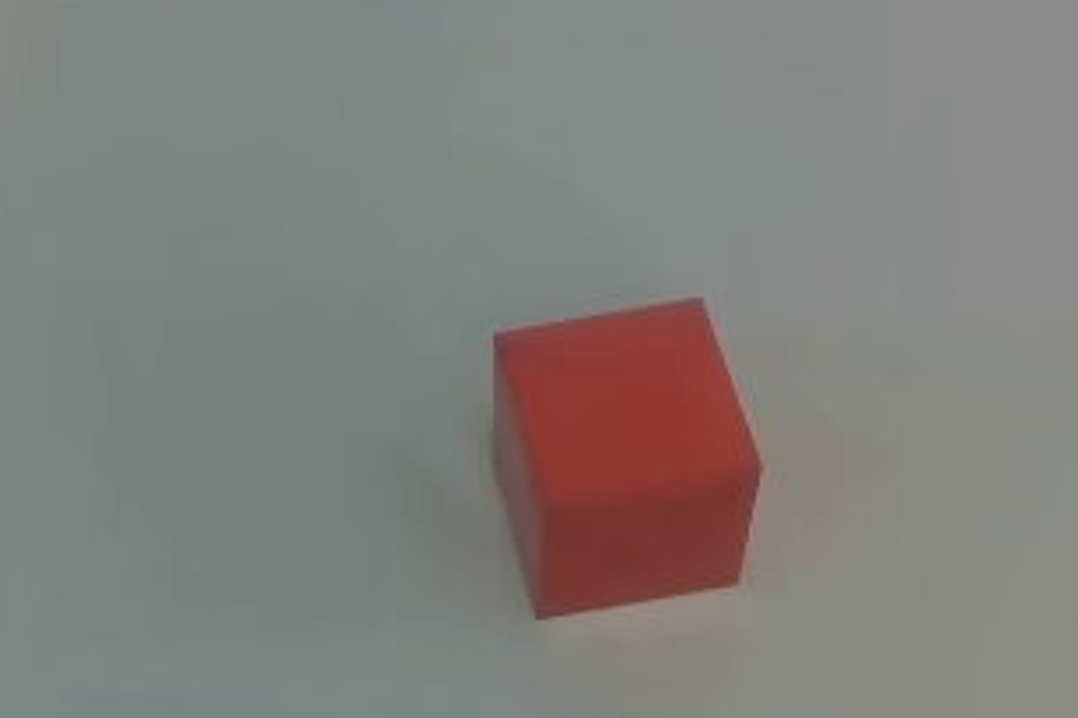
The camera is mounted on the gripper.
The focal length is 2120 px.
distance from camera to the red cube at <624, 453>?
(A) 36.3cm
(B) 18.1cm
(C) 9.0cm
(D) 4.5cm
A
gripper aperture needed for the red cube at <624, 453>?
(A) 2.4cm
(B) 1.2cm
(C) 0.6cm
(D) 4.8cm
D
